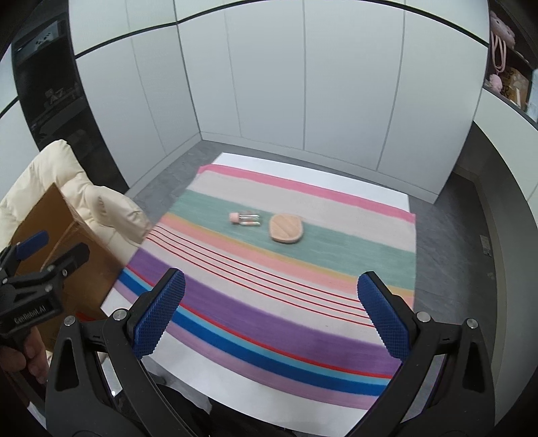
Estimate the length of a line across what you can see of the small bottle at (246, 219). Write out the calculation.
True size: about 6.3 cm
Edge pixels: (229, 217), (260, 221)
Size in pixels = sqrt((260 - 229)^2 + (221 - 217)^2) = 31 px
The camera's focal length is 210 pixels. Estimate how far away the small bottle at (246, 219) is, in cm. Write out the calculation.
Depth = focal length * true size / size in pixels = 210 * 6.3 / 31 = 42.7 cm
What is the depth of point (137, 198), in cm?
119.4
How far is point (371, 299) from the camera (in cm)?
8.9
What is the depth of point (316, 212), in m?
0.426
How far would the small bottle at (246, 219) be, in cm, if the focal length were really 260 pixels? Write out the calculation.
Depth = focal length * true size / size in pixels = 260 * 6.3 / 31 = 52.8 cm
